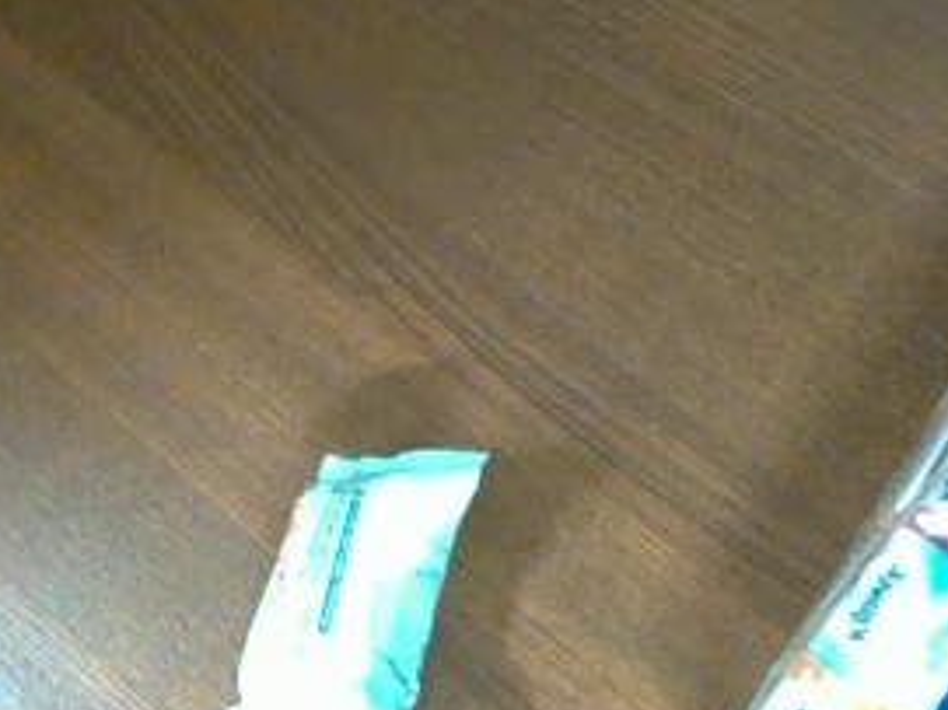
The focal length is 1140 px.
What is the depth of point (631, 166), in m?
0.497
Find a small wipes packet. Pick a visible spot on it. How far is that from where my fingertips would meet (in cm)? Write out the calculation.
Where the fingertips would meet: at (518, 635), depth ≈ 9.5 cm
Small wipes packet: at (344, 613), depth ≈ 38.7 cm
Forward = object depth − fingertip depth = 38.7 − 9.5 = 29.2 cm
Right of the fingertips ≈ -6.2 cm
Down from the fingertips ≈ 9.6 cm
Straight-line distance = √(forward² + right² + down²) = √(29.2² + (-6.2)² + 9.6²) = 31.4 cm
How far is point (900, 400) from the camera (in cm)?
44.6
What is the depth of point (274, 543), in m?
0.442
